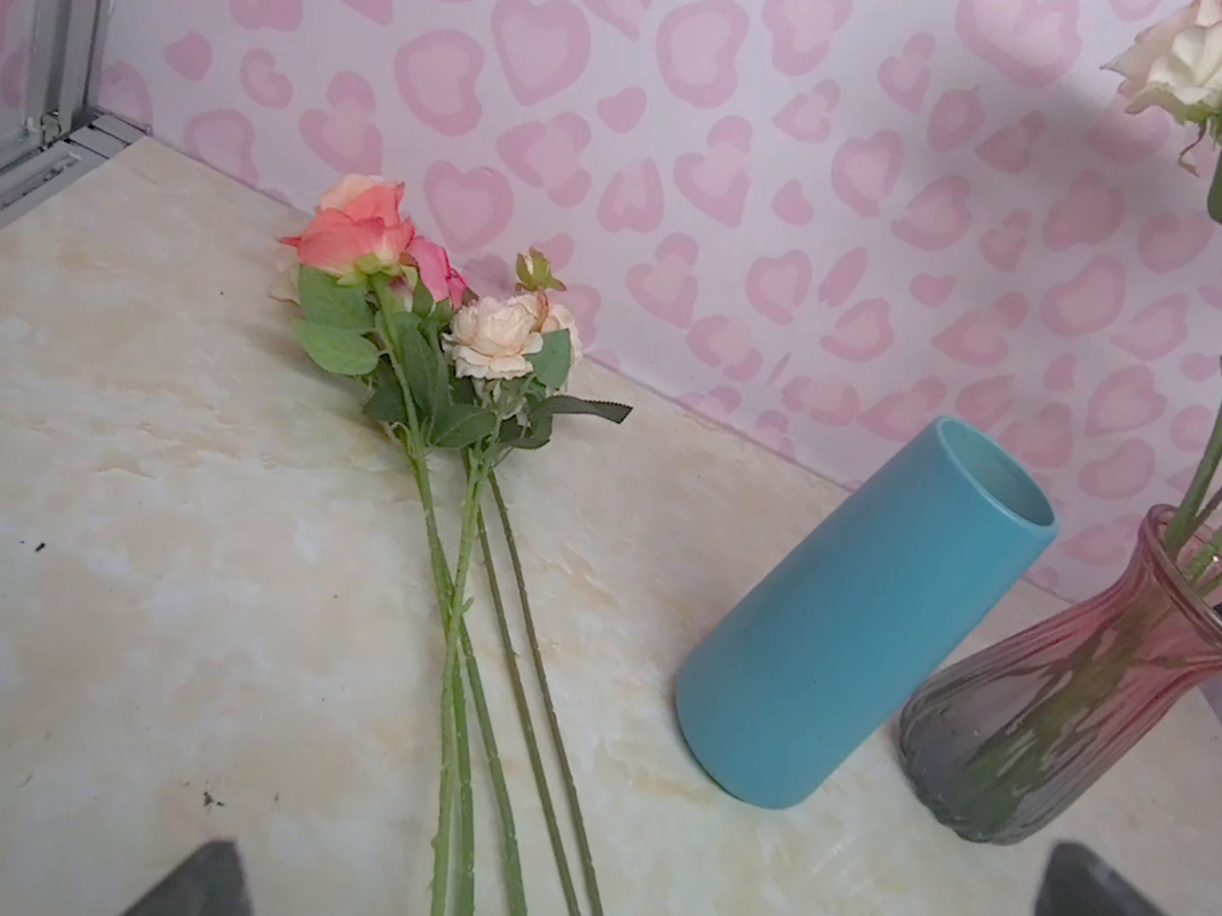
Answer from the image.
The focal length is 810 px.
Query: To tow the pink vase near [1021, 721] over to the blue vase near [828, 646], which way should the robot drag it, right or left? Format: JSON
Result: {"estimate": "left"}
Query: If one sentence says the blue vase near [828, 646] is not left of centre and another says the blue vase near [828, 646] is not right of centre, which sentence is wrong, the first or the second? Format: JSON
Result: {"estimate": "the second"}
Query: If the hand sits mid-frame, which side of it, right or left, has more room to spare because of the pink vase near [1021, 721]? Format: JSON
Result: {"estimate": "left"}
